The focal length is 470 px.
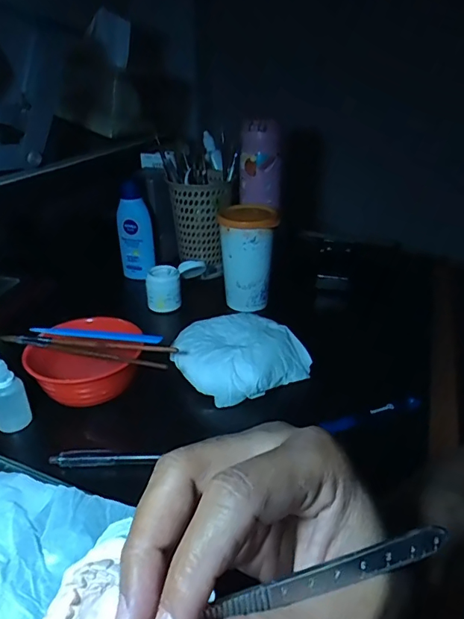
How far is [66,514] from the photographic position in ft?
1.04

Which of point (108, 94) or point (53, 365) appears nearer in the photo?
point (53, 365)

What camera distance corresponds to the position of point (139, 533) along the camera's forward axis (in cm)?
16.1

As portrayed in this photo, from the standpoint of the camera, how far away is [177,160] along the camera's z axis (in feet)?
2.27

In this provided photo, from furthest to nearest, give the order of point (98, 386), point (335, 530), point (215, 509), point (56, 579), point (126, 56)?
point (126, 56) → point (98, 386) → point (56, 579) → point (335, 530) → point (215, 509)

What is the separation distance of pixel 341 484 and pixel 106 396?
0.990ft

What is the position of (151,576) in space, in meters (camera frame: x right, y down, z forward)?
(-0.027, 0.088, 0.155)

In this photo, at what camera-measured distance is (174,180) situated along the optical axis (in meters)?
0.64

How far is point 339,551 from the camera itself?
0.17 m

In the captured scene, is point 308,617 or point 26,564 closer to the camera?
point 308,617

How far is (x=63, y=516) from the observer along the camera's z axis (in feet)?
1.04

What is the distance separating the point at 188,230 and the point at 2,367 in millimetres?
337

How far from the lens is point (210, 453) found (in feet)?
0.60

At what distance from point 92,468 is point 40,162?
14.20 inches

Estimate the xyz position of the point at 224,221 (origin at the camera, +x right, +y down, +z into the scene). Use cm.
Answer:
(-0.9, -10.5, 56.1)

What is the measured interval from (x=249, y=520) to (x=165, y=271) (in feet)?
1.53

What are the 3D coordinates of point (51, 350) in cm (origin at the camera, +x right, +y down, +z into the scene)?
(-17.4, 4.0, 44.9)

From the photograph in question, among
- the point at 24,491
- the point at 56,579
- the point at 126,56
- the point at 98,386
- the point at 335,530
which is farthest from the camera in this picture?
the point at 126,56

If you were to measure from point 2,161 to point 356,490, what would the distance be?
525 mm

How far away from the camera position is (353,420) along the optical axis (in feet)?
1.36

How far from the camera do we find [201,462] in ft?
0.59

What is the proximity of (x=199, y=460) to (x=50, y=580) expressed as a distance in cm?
18.4

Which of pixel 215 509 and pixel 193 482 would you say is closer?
pixel 215 509
